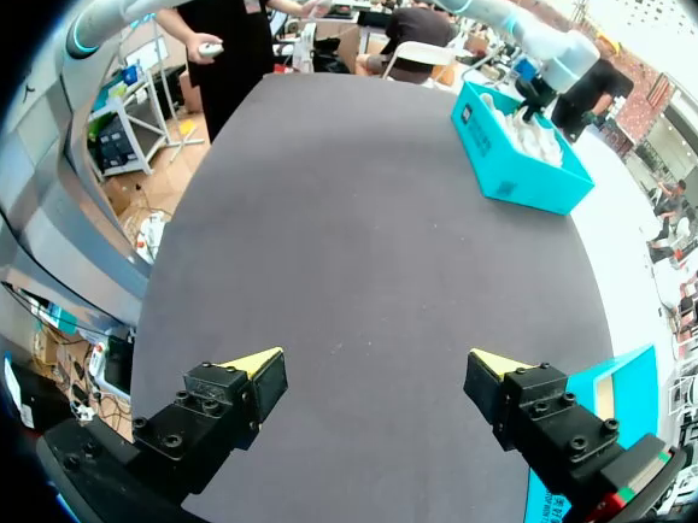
Q1. what's the real distance the bare table @ (379, 370) to the shoebox @ (515, 153)
A: 106.6 cm B: 69.2 cm C: 44.9 cm D: 164.3 cm
A1. C: 44.9 cm

Q2. Which is nearest the camera out of the shoebox @ (515, 153) and the bare table @ (379, 370)?
A: the shoebox B: the bare table
A2. B: the bare table

Q3. Estimate how far from the lens the point at (527, 372) is.
A: 6.6 cm B: 14.2 cm
A3. A: 6.6 cm

Q4. Give me the range from the camera to the point at (283, 441).
A: 15.4 cm B: 26.1 cm
A4. B: 26.1 cm

Q5. Which is closer: the point at (352, 58), the point at (163, 294)?
A: the point at (352, 58) B: the point at (163, 294)
A5. B: the point at (163, 294)

Q6. Which of the point at (234, 324) and the point at (561, 272) is at the greater distance from the camera?
A: the point at (561, 272) B: the point at (234, 324)
A6. A: the point at (561, 272)

